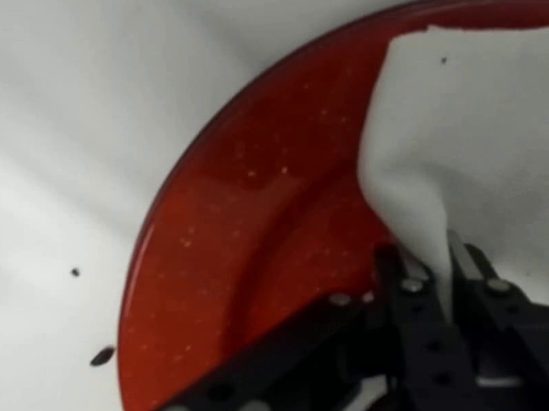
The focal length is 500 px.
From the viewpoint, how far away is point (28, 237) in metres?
0.20

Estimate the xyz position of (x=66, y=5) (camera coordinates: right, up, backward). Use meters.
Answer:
(-0.068, 0.066, -0.175)

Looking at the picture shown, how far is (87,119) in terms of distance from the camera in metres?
0.19

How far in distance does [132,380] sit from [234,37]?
125 millimetres

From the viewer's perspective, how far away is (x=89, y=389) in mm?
223

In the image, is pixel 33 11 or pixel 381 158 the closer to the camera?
pixel 381 158

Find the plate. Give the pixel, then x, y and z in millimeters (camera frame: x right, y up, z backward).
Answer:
[276, 234], at (1, -10, -172)

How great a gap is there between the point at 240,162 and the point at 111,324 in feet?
0.32

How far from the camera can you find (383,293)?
0.13 metres

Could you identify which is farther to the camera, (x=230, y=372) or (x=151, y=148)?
(x=151, y=148)

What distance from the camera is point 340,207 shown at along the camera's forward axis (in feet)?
0.57

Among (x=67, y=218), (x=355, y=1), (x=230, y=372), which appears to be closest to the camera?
(x=230, y=372)

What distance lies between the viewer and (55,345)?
0.712 ft

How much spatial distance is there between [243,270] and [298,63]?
7.1 cm

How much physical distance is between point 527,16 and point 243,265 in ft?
0.40

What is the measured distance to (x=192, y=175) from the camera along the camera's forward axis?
6.26 inches

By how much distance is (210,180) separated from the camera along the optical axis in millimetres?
160

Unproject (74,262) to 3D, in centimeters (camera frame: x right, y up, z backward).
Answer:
(-7.7, -2.2, -20.5)
